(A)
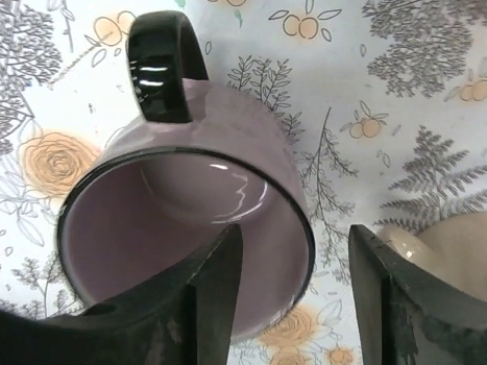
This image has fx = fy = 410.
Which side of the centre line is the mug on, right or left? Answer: Left.
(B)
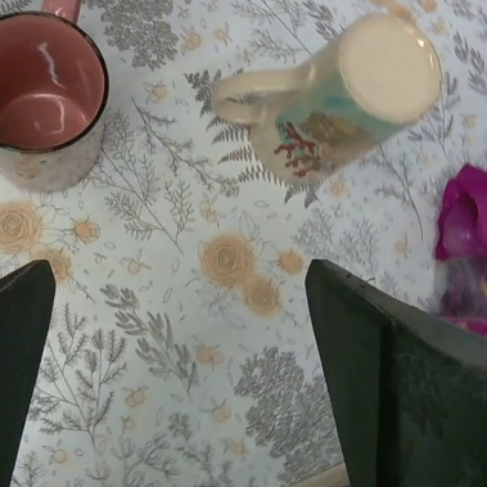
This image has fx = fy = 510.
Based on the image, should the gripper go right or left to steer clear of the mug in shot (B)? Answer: Left.
